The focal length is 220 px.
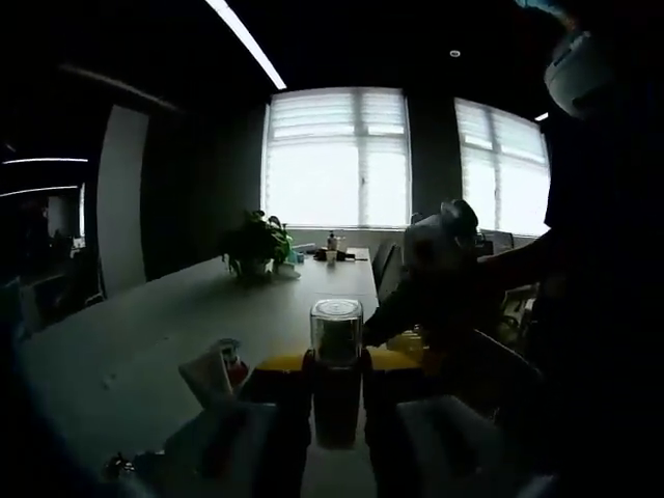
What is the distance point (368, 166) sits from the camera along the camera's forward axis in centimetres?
235.2

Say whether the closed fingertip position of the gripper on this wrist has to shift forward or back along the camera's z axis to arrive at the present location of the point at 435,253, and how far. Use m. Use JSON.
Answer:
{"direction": "forward", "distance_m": 0.075}

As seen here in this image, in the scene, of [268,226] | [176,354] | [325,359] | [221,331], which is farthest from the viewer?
[268,226]

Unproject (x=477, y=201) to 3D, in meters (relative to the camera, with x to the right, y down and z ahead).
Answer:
(1.751, -0.581, 2.247)

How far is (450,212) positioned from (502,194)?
2.946 m

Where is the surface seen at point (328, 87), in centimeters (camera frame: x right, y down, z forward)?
(-9.3, -200.1, 218.0)

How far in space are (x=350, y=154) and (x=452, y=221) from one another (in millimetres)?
2404

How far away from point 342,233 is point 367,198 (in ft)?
1.611

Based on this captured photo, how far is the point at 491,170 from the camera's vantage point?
215.5 cm

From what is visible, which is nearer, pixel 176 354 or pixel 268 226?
pixel 176 354

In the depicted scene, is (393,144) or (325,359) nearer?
(325,359)

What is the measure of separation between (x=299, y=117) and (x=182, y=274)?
7.321 feet

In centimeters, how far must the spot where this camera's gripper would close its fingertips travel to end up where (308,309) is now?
62.8

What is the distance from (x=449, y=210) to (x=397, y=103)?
270.0cm

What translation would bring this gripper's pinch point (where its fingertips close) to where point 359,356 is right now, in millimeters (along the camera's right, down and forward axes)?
(15, 6, -20)

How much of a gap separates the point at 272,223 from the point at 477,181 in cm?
246.0

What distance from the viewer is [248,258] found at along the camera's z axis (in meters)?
0.971

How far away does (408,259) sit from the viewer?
0.226 m

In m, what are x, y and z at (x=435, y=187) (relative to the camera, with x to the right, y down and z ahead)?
(1.134, -0.703, 2.247)

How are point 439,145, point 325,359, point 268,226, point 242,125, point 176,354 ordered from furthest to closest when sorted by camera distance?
point 242,125 > point 439,145 > point 268,226 > point 176,354 > point 325,359

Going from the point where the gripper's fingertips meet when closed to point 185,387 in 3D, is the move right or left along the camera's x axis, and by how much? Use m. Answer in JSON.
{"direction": "left", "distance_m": 0.301}

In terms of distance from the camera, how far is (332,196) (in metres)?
2.454

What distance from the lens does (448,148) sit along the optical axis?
2.155 meters

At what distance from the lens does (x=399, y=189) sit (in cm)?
235.5

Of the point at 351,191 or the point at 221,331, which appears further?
the point at 351,191

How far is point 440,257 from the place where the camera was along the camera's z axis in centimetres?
19.8

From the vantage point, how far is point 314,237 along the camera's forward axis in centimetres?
248.2
